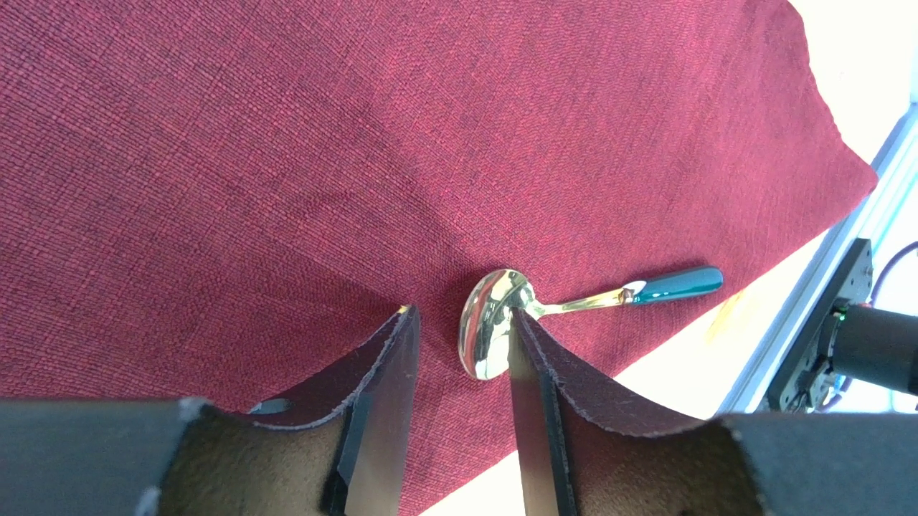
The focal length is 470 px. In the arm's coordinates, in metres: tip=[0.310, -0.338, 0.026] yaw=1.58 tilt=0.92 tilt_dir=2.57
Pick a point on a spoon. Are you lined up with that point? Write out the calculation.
Spoon: at (502, 292)
Going straight down, the gripper lands at: (438, 311)
Error right in the picture ~ 0.020 m
Error up in the picture ~ 0.006 m
Picture right, in the arm's axes = (cos(yaw), sin(yaw)) = (cos(1.58), sin(1.58)) = (-0.009, 1.000)
Picture up, in the arm's axes = (-sin(yaw), cos(yaw)) = (-1.000, -0.009)
Move = error right * picture right + error up * picture up = 0.020 * (-0.009, 1.000) + 0.006 * (-1.000, -0.009) = (-0.006, 0.020) m
Goal = tip + move = (0.310, -0.338) + (-0.006, 0.020) = (0.304, -0.318) m
Distance to move = sqrt((-0.006)**2 + 0.020**2) = 0.021 m
Lined up (within 0.02 m)? 0.021 >= 0.02, so no
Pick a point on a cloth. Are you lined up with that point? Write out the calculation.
Cloth: at (285, 162)
Going straight down, the gripper lands at: (438, 311)
Error right in the picture ~ -0.051 m
Error up in the picture ~ 0.048 m
Picture right, in the arm's axes = (cos(yaw), sin(yaw)) = (cos(1.58), sin(1.58)) = (-0.009, 1.000)
Picture up, in the arm's axes = (-sin(yaw), cos(yaw)) = (-1.000, -0.009)
Move = error right * picture right + error up * picture up = -0.051 * (-0.009, 1.000) + 0.048 * (-1.000, -0.009) = (-0.048, -0.051) m
Goal = tip + move = (0.310, -0.338) + (-0.048, -0.051) = (0.262, -0.389) m
Distance to move = sqrt((-0.048)**2 + (-0.051)**2) = 0.070 m
Lined up (within 0.02 m)? 0.070 >= 0.02, so no
